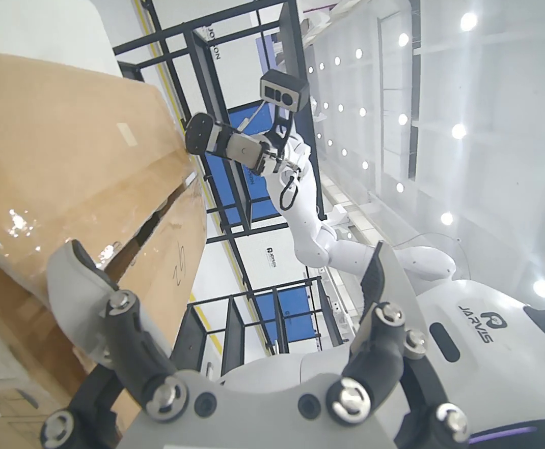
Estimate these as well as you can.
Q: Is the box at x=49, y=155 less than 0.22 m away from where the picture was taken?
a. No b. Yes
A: b
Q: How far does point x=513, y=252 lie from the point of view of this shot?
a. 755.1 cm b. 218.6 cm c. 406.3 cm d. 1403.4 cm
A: c
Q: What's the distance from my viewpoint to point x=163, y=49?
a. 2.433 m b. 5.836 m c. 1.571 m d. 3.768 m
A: a
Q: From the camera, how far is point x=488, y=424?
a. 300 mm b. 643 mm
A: a
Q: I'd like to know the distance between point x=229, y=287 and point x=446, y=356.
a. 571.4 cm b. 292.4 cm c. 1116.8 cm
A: b
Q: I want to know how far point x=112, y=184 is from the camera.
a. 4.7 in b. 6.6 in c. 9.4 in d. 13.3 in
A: b
